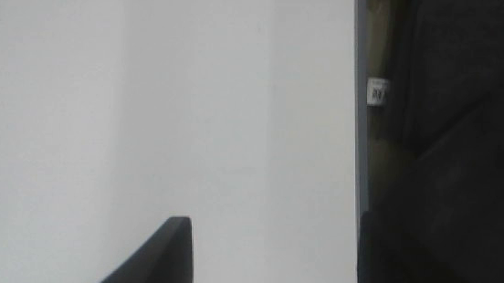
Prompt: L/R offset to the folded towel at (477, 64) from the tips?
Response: 0.191 m right

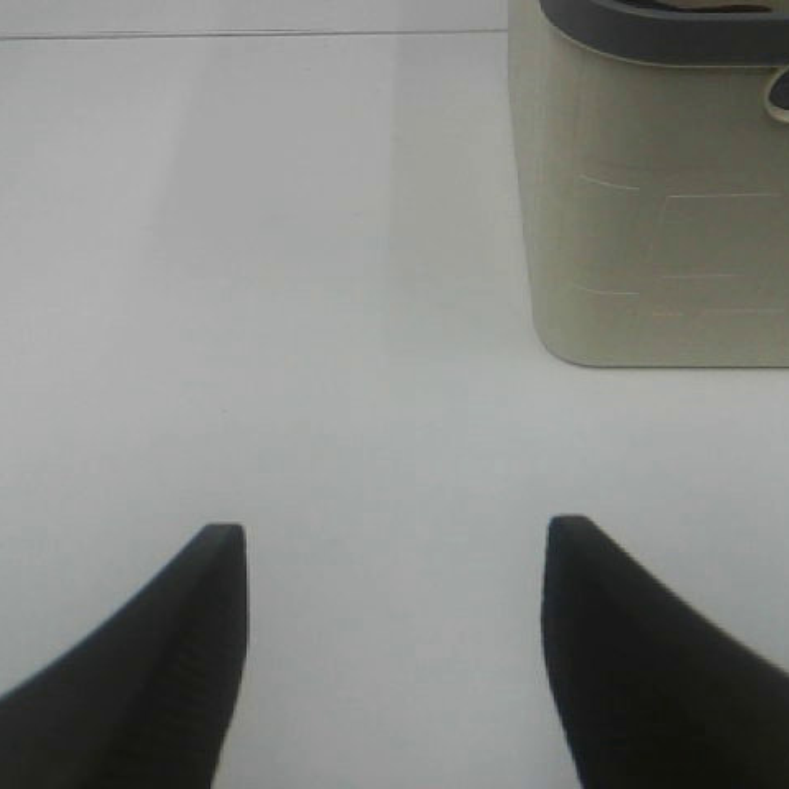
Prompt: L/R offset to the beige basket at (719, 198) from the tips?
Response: 0.147 m right

